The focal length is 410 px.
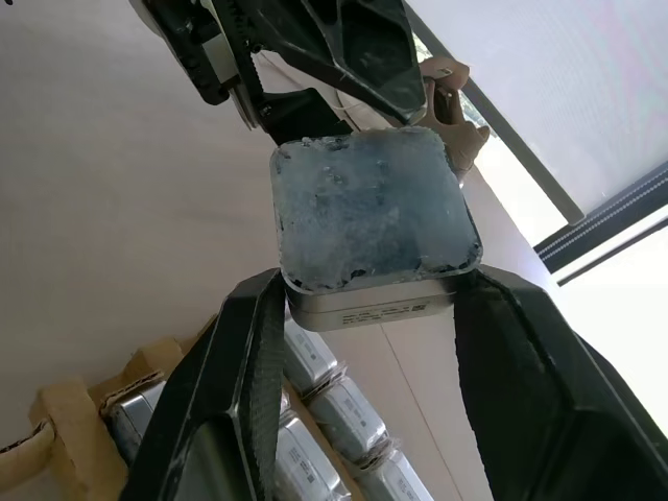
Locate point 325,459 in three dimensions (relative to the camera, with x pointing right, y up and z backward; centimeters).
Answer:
(-0.2, -10.2, -19.8)

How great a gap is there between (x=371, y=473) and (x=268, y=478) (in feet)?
0.557

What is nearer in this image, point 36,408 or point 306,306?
point 306,306

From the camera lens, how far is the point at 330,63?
98 mm

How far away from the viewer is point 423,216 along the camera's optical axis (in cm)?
9.6

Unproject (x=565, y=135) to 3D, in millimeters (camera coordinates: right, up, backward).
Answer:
(448, 214, -781)

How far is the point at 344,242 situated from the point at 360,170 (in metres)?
0.020

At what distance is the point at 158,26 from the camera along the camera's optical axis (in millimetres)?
127

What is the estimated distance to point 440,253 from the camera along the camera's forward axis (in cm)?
9.1

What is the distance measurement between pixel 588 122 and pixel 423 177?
2.701 ft

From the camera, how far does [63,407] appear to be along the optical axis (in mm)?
160

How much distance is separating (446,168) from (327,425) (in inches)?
6.89

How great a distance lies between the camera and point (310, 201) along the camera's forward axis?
98 mm

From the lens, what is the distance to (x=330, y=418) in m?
0.228

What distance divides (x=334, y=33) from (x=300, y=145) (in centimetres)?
2.7

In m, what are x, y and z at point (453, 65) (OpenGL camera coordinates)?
(0.146, 0.215, -0.486)

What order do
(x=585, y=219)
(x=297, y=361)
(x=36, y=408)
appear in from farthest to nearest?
(x=585, y=219), (x=297, y=361), (x=36, y=408)

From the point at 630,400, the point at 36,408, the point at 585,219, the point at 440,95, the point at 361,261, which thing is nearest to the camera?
the point at 630,400

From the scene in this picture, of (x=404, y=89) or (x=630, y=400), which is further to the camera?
(x=404, y=89)

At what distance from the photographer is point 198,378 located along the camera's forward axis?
63 mm

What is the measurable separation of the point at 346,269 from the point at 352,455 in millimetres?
170

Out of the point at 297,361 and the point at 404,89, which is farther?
the point at 297,361

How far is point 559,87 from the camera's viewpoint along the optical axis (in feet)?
2.527
